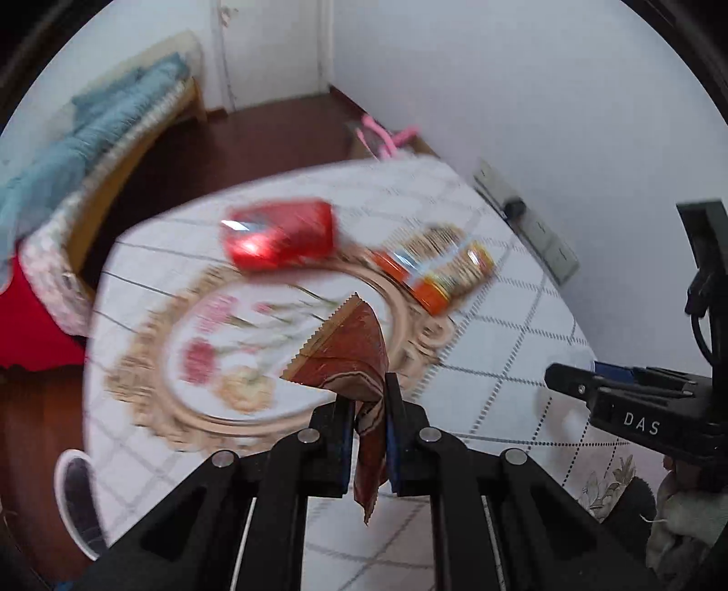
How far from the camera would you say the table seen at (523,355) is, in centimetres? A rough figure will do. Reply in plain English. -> The distance between the lens and the table seen at (523,355) is 23 cm.
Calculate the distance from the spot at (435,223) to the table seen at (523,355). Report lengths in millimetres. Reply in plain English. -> Taking depth into account, the spot at (435,223) and the table seen at (523,355) are 179 mm apart.
